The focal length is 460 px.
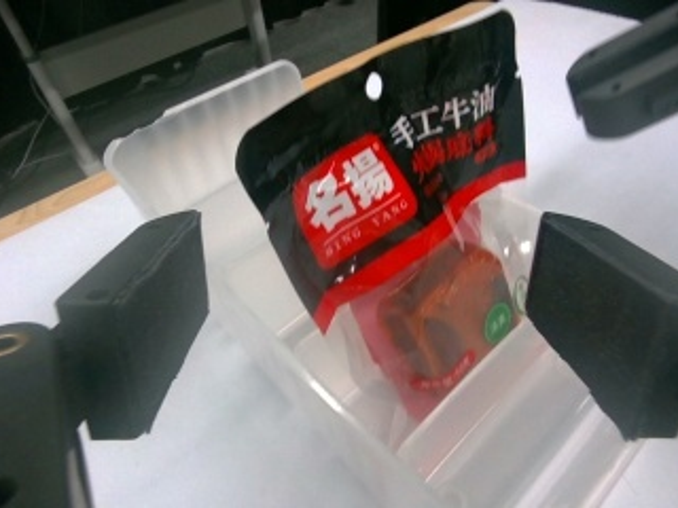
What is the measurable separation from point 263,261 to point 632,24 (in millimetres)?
476

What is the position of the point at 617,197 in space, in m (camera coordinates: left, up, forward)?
(-0.181, 0.036, 0.296)

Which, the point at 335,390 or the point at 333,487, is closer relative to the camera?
the point at 333,487

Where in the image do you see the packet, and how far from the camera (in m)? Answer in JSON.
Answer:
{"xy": [399, 200], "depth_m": 0.156}

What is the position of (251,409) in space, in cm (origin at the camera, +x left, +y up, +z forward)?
(4.2, -7.4, 21.7)

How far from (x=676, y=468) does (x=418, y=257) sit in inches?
5.50

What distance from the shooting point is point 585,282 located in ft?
0.28

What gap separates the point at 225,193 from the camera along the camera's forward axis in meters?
0.24

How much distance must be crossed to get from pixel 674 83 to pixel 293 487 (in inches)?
8.09

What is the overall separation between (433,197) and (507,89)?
51 millimetres

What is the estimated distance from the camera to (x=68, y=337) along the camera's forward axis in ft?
0.23

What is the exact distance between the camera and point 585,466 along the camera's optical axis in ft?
0.62

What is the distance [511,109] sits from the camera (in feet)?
0.58

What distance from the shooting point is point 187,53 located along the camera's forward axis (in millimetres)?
2017

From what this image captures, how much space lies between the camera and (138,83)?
195.5 centimetres

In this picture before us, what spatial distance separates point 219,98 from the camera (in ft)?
0.82

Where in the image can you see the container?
(441, 445)

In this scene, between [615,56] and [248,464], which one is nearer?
[615,56]

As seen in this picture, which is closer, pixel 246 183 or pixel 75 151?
pixel 246 183
